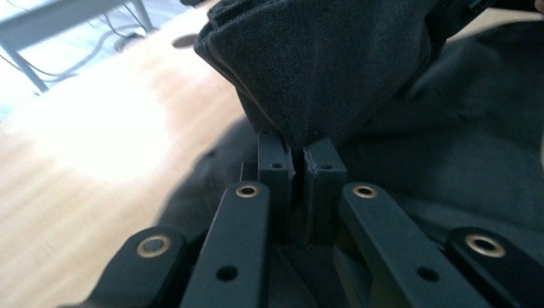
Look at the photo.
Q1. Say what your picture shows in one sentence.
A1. A black gripper is pinching a dark piece of cloth over a light wooden-looking tabletop.

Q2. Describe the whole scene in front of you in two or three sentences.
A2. My black gripper jaws are at a piece of dark fabric, which rises in a fold above them while more of it lies spread out behind. The fabric is on a light wood-coloured surface with a bright glare on the left. In the blurry upper left corner, there is a grey frame and some dark cables.

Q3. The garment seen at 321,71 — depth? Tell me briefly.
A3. The garment seen at 321,71 is at a depth of 10.4 cm.

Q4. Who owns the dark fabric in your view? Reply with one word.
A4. Unknown

